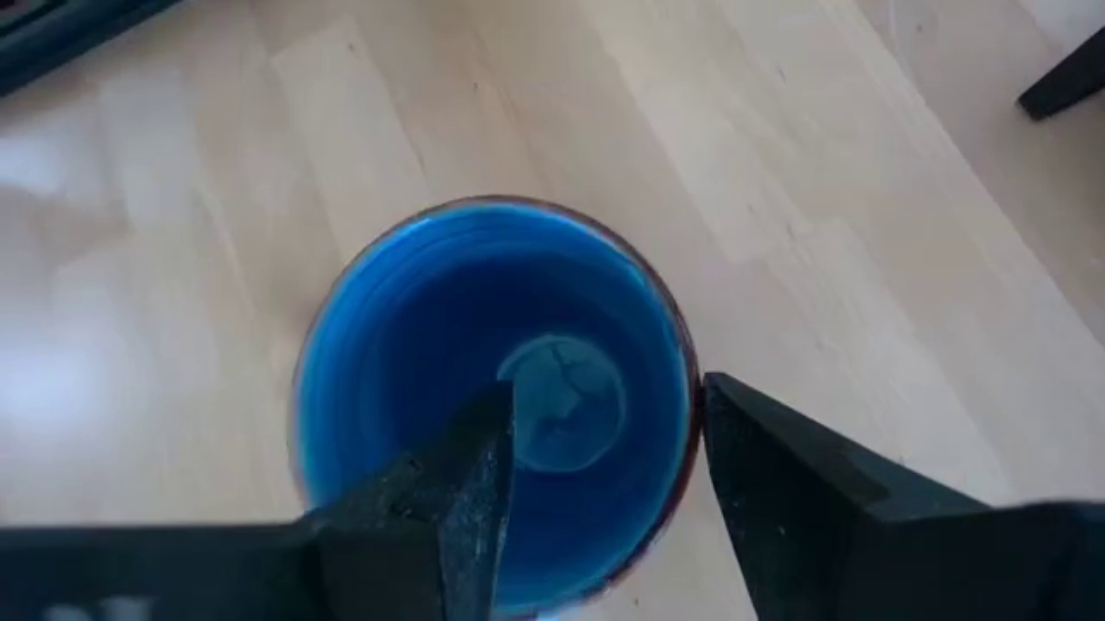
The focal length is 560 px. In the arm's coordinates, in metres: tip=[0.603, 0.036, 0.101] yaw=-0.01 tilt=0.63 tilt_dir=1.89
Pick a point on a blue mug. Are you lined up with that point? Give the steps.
Blue mug: pixel (435, 309)
Where the gripper would land, going straight down: (643, 424)
Gap right in the image ≈ -0.046 m
Gap up in the image ≈ 0.027 m
Image right, in the arm's axes = (cos(yaw), sin(yaw)) = (cos(-0.01), sin(-0.01)) = (1.000, -0.010)
Image up, in the arm's axes = (-sin(yaw), cos(yaw)) = (0.010, 1.000)
Move = gap right × image right + gap up × image up = -0.046 × (1.000, -0.010) + 0.027 × (0.010, 1.000) = (-0.046, 0.027) m
Goal = tip + move = (0.603, 0.036) + (-0.046, 0.027) = (0.557, 0.063) m
Distance to move = √((-0.046)² + 0.027²) = 0.053 m
Lined up (within 0.02 m)? 0.053 ≥ 0.02, so no
